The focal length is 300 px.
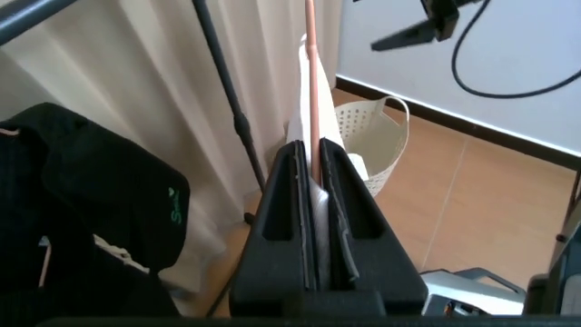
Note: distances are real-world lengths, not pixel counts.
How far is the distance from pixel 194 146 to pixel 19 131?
19.41 inches

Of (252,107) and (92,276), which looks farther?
(252,107)

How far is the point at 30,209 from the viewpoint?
349mm

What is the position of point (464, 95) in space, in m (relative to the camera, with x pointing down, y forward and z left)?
(-0.329, 1.418, -0.859)

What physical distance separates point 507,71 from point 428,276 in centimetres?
92.7

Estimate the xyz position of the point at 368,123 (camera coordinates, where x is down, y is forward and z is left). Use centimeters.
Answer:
(-19.4, 140.7, -38.7)

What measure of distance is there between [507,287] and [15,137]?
4.341ft

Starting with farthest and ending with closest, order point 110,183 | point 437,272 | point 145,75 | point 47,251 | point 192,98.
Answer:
point 437,272 > point 192,98 > point 145,75 > point 110,183 > point 47,251

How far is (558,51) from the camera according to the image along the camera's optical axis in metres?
1.081

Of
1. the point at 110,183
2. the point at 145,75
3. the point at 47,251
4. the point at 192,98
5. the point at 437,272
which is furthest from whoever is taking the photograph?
the point at 437,272

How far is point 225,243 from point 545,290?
1.131 metres

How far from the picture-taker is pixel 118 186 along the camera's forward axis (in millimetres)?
486

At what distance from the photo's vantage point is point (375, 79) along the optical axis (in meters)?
1.644

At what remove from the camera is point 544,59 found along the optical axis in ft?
3.683

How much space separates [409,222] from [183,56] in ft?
3.846

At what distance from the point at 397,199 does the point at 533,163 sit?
69.8 centimetres

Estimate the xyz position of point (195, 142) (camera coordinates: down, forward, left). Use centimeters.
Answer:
(-6.1, 83.7, 25.9)

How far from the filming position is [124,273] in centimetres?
45.9

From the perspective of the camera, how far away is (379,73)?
5.232ft

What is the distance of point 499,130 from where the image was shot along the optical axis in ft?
4.771

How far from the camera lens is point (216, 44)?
47.6 centimetres

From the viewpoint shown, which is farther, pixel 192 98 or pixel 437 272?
pixel 437 272

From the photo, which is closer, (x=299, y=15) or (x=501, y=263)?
(x=299, y=15)
